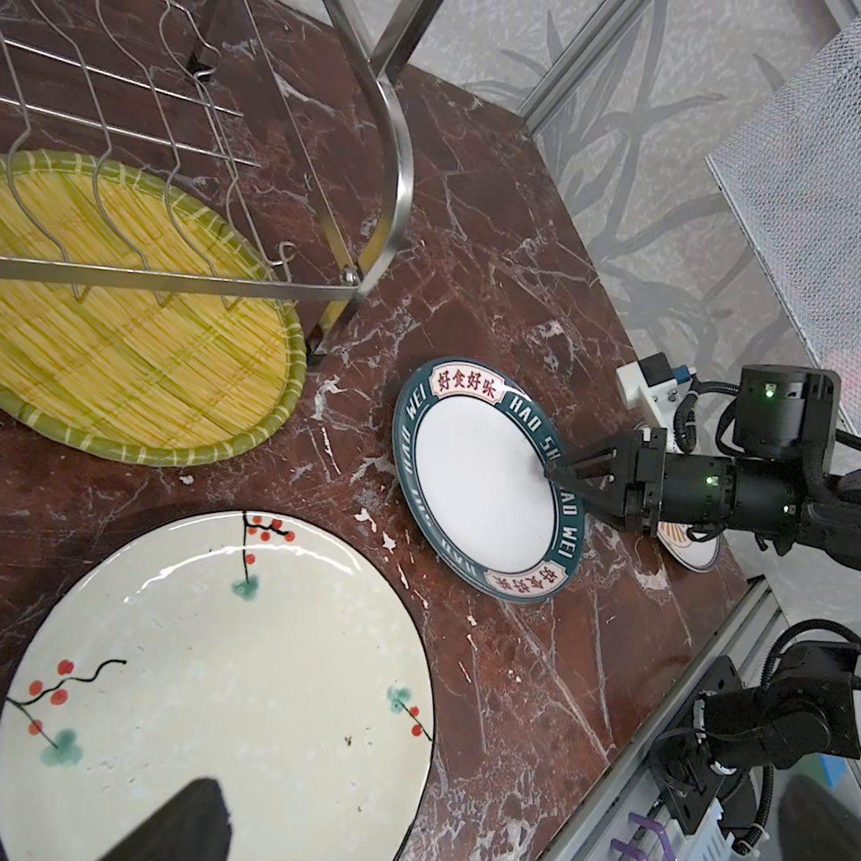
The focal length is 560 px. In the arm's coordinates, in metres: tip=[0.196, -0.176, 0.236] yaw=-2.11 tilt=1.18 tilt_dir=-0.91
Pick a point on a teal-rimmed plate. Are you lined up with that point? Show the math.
Teal-rimmed plate: pixel (502, 524)
Where the gripper would land if lowered straight down: (147, 858)
Error right in the picture ≈ 0.195 m
Error up in the picture ≈ 0.220 m
Picture right, in the arm's axes = (cos(yaw), sin(yaw)) = (cos(-2.11), sin(-2.11)) = (-0.513, -0.858)
Picture up, in the arm's axes = (-sin(yaw), cos(yaw)) = (0.858, -0.513)
Move = error right × picture right + error up × picture up = 0.195 × (-0.513, -0.858) + 0.220 × (0.858, -0.513) = (0.089, -0.280) m
Goal = tip + move = (0.196, -0.176) + (0.089, -0.280) = (0.285, -0.456) m
Length of the move = √(0.089² + (-0.280)²) = 0.294 m
Lined up (within 0.02 m)? 0.294 ≥ 0.02, so no
